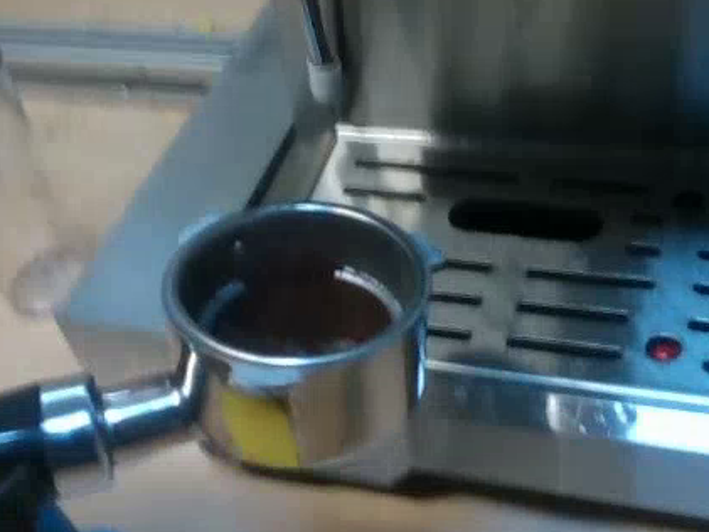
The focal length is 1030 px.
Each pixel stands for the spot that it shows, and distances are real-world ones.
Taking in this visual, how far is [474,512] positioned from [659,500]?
0.217 ft

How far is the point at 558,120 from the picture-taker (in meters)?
0.394

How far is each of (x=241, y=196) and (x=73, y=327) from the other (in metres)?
0.084

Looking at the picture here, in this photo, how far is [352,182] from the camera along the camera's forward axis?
0.404 m

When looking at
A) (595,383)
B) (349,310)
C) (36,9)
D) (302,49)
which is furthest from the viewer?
(36,9)

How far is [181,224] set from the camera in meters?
0.412

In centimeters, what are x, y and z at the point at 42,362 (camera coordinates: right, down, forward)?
(-13.3, 4.2, 44.4)

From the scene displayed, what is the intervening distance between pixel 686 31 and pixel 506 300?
4.37 inches

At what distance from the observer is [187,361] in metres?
0.221

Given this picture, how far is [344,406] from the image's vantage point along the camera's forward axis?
0.713 ft

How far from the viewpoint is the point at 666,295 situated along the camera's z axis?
1.095 ft

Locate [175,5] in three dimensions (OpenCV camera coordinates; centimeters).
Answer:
(-10.7, -15.7, 63.1)

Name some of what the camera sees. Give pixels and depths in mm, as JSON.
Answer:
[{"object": "espresso machine", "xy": [586, 125], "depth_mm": 391}]

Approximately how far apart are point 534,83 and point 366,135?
74 millimetres

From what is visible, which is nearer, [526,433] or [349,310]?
[349,310]

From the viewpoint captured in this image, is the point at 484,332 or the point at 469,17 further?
the point at 469,17

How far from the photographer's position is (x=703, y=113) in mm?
371

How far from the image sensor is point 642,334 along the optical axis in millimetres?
324
